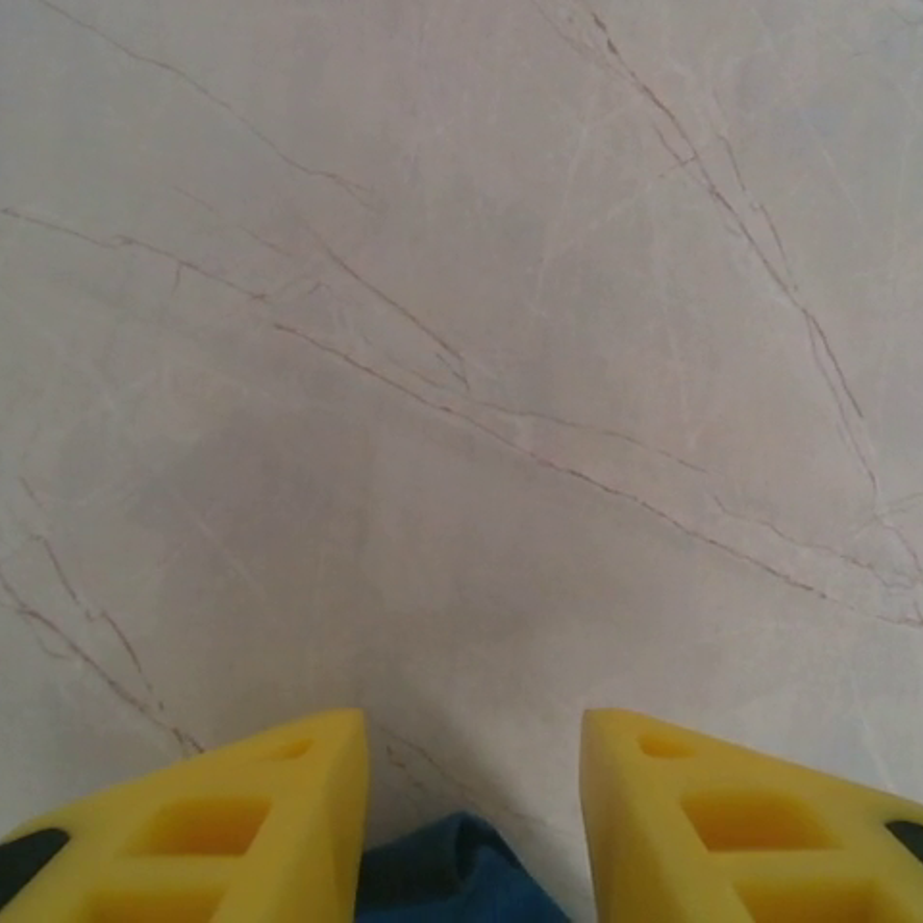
For the fingers to line up with the blue cloth at column 450, row 873, the hand should shift 0.3 centimetres to the left.
The blue cloth at column 450, row 873 appears at a camera distance of 8.9 centimetres.
